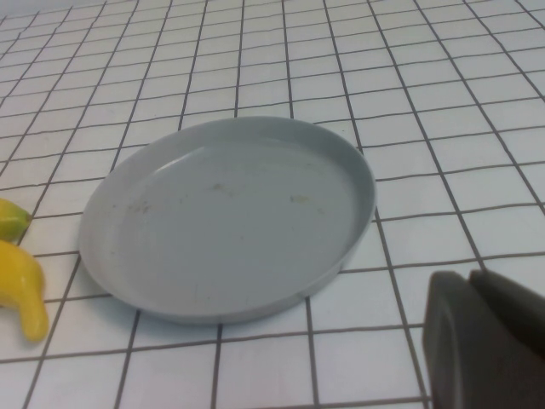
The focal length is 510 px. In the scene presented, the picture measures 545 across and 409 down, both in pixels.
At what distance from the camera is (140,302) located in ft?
1.02

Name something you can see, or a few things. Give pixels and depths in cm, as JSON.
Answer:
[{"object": "grey plate", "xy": [231, 214], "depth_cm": 36.8}]

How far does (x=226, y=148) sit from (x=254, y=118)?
35 millimetres

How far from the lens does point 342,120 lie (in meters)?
0.46

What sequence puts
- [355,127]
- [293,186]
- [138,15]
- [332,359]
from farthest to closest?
[138,15] > [355,127] > [293,186] > [332,359]

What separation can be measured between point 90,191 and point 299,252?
0.19m

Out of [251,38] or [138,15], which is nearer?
[251,38]

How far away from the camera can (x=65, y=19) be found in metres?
0.75

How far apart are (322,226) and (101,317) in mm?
151

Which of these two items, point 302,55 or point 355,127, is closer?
point 355,127

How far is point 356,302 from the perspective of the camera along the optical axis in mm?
303

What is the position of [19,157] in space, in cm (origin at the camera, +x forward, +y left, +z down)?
(47.7, 23.0, -5.3)

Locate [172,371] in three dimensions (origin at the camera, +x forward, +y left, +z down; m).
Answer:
(0.285, 0.054, 0.086)

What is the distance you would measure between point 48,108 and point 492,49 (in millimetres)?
454

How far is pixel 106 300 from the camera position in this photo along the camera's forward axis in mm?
329

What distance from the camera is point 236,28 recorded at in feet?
2.12

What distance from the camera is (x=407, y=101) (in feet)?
1.52

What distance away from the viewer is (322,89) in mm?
502
